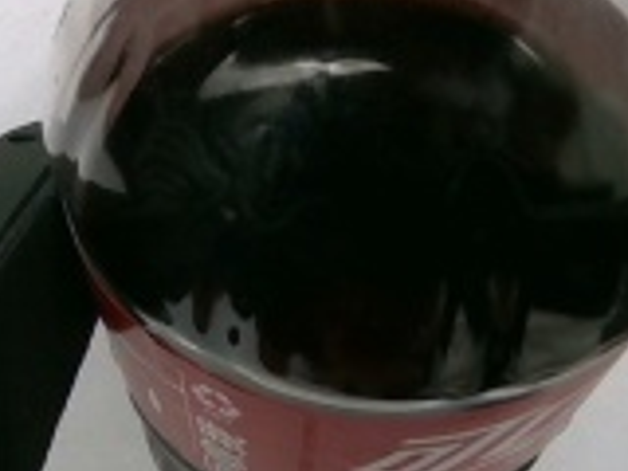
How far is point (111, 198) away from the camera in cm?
7.5

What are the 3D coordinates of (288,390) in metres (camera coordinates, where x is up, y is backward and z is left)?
(-0.013, -0.072, 0.002)

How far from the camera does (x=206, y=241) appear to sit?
71 mm

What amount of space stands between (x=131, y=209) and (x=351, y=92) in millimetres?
23

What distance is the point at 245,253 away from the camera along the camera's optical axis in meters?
0.069

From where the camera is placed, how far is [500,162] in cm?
6.6

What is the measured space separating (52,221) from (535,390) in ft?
0.162

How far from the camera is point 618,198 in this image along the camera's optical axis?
0.071 meters

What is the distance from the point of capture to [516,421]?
7.9 cm

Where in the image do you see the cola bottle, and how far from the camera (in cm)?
[378,264], 6.8 cm

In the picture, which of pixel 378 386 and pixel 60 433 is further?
pixel 60 433

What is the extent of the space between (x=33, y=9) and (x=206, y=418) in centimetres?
20.1

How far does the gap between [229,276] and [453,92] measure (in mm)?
23

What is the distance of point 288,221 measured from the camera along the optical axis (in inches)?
2.67

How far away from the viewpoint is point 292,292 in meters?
0.069

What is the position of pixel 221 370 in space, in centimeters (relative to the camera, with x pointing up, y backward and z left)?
(-1.1, -7.4, 0.8)
